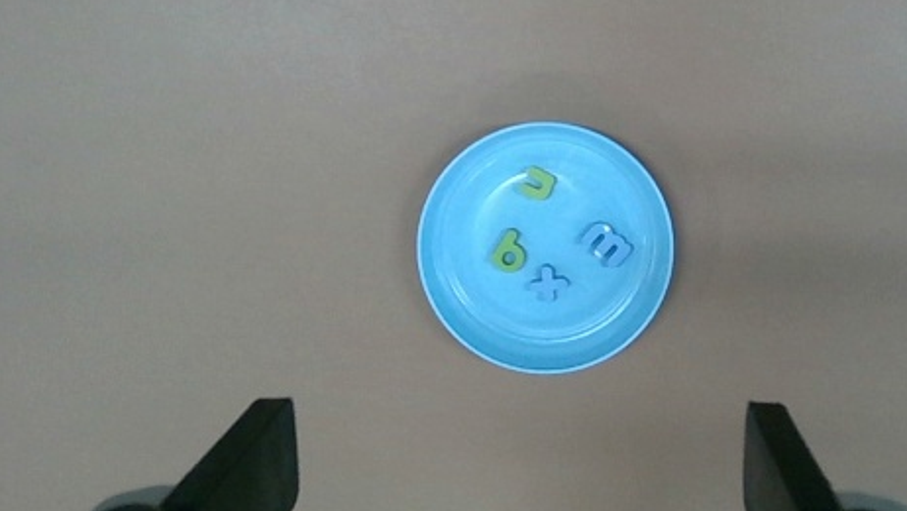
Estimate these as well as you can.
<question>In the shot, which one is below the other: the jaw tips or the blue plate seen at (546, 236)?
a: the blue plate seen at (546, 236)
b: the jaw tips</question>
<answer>b</answer>
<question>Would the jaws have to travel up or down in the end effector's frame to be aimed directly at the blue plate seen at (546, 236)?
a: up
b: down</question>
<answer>b</answer>
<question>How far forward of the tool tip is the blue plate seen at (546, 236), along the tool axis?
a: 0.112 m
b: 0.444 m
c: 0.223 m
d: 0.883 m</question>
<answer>b</answer>
